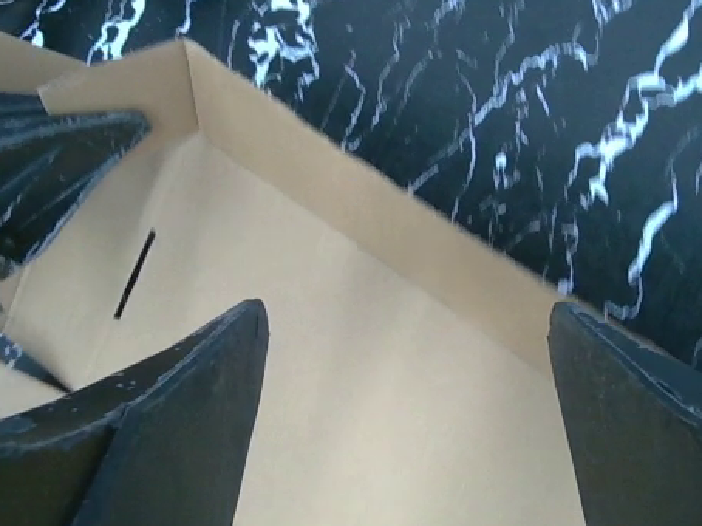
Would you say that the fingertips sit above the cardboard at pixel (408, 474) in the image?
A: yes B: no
A
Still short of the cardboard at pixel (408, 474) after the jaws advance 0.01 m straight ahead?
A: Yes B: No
A
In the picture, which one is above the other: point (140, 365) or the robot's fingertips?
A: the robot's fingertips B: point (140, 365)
A
